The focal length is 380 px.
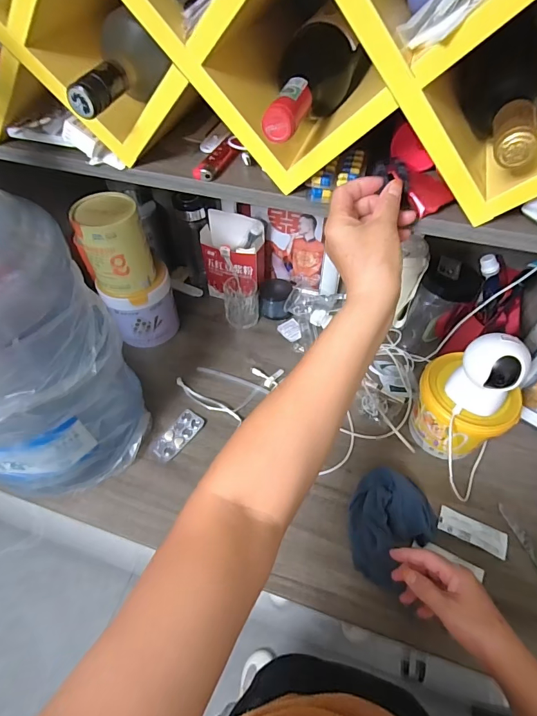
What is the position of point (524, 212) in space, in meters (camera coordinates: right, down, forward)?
(0.234, -0.133, 0.349)

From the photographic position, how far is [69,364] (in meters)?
0.432

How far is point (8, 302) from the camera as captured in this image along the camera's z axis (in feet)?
1.183

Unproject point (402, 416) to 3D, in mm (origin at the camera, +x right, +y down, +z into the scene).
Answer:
(231, 100, 658)

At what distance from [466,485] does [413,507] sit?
0.357 ft

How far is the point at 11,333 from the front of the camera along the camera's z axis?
1.223ft

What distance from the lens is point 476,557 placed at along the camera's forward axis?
53.0 centimetres

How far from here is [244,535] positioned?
259mm

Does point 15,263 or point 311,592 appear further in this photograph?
point 311,592

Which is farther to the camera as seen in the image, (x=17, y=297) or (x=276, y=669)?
(x=276, y=669)

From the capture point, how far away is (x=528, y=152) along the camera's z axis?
281 mm

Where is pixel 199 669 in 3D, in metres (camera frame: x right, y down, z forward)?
(-0.036, 0.162, 0.199)

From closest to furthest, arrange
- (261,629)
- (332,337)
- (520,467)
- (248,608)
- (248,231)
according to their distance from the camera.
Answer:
(248,608)
(332,337)
(520,467)
(248,231)
(261,629)

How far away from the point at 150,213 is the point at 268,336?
0.353 meters

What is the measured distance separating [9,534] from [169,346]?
112.3 centimetres

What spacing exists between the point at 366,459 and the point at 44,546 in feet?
4.140

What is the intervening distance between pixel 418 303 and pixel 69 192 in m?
0.680

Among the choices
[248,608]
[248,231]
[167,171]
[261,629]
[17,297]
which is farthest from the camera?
[261,629]

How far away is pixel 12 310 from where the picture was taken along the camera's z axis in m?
0.366

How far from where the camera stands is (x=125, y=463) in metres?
0.608

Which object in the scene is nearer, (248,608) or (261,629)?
(248,608)

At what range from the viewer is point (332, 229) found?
0.338 meters

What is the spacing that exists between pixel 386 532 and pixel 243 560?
0.337 m
